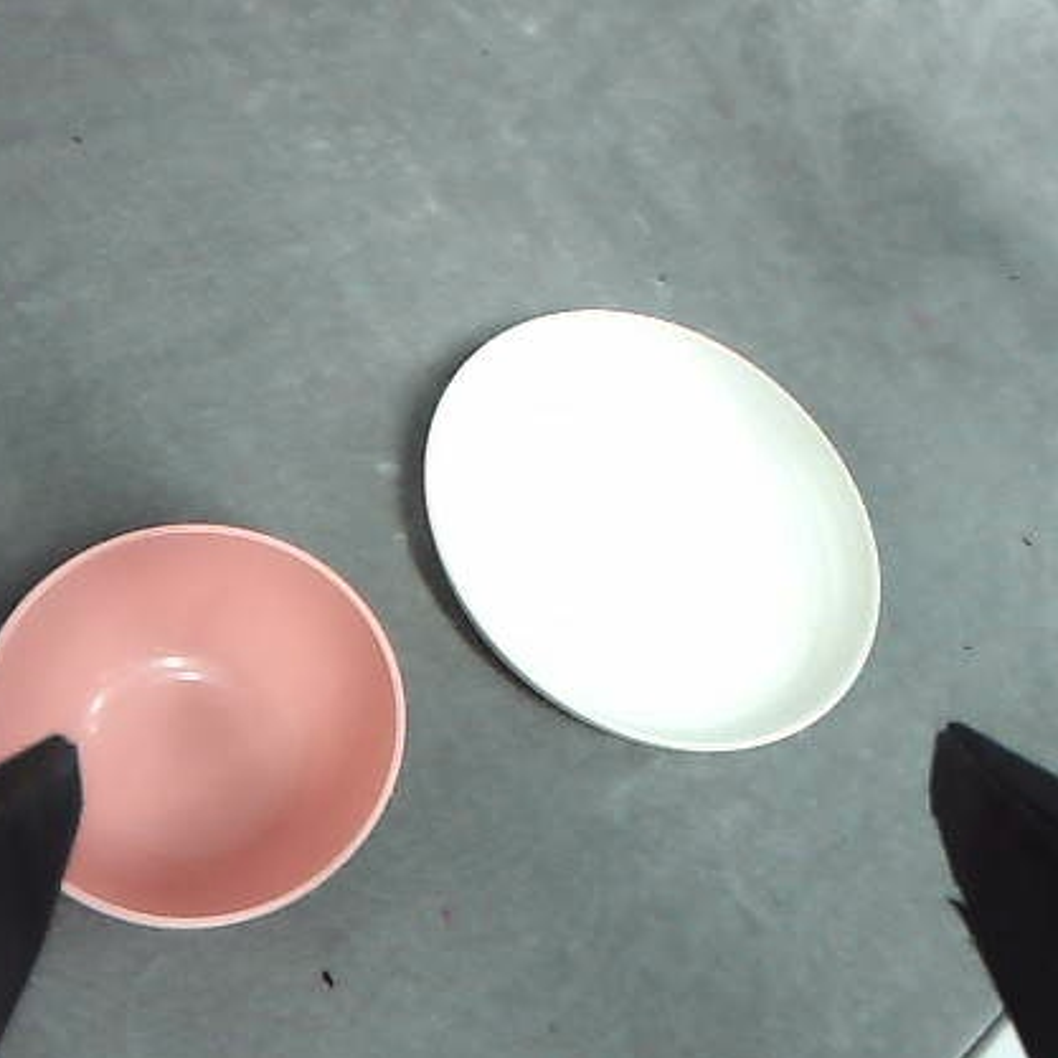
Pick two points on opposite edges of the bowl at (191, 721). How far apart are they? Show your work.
Real size ≈ 12.2 cm
Edge pixels: (77, 556), (316, 887)
Size in pixels = sqrt((316 - 77)^2 + (887 - 556)^2) = 408 px
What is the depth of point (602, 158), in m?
0.62
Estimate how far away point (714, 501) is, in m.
0.51
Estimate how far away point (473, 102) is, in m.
0.60
